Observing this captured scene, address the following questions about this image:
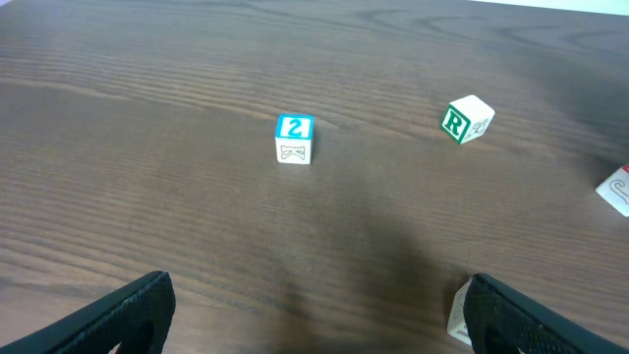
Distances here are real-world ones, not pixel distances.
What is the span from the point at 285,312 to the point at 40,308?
6.03 inches

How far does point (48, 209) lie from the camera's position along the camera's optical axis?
0.243 meters

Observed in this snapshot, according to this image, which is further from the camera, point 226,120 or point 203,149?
point 226,120

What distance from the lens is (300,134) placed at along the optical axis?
0.258 metres

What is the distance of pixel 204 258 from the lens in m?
0.222

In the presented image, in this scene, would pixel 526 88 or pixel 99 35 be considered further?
pixel 99 35

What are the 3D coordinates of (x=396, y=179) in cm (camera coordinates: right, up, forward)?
(6.8, -0.2, 27.3)

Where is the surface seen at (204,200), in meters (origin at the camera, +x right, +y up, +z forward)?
(-0.089, -0.018, 0.253)

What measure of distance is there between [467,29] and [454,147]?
24.5cm

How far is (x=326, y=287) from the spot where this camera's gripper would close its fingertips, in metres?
0.124

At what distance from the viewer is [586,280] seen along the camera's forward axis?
0.221 metres

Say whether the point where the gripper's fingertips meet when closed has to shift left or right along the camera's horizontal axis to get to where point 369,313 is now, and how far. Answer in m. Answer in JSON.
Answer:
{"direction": "right", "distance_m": 0.034}

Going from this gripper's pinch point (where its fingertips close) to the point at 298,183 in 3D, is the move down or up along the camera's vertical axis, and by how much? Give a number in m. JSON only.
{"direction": "up", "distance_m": 0.029}

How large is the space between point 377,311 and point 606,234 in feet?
0.639

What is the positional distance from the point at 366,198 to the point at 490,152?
0.439 ft

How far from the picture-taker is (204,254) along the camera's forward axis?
224 millimetres

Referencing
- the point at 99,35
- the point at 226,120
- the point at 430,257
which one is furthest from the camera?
the point at 99,35

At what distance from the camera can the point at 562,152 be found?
0.299 meters

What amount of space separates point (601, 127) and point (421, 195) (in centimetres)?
22.5

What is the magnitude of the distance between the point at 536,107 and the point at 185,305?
0.382 m

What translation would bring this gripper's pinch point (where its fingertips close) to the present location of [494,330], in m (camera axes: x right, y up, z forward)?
(0.046, -0.006, -0.014)

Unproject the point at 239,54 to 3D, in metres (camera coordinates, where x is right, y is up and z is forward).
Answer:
(-0.094, 0.149, 0.387)

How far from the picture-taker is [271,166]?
27.7cm

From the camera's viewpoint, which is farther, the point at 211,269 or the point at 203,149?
the point at 203,149

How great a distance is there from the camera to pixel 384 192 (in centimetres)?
26.3

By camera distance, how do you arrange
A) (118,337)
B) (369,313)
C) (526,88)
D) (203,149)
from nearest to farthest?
(118,337)
(369,313)
(203,149)
(526,88)

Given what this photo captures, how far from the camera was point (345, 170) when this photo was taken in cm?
27.6
